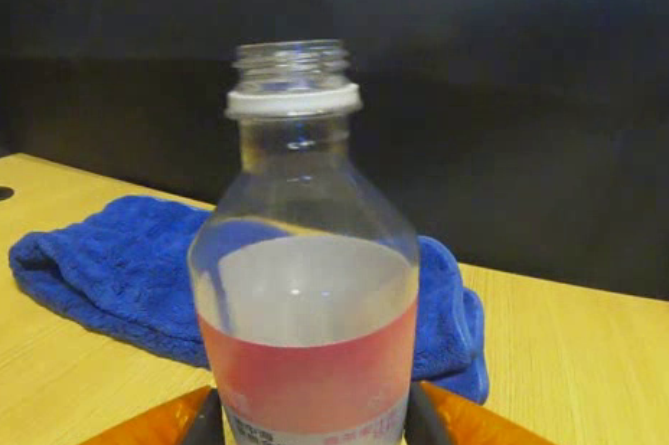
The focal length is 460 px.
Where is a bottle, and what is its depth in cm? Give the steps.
Position in the image: (306, 246)
Edge pixels: (193, 288), (417, 288)
Span in pixels = 417 - 193 = 224 px
True span ~ 5.2 cm
Distance = focal length * true span / span in pixels = 460 * 5.2 / 224 = 10.7 cm
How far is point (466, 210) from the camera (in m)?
0.423
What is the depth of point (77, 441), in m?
0.176
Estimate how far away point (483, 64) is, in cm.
37.6
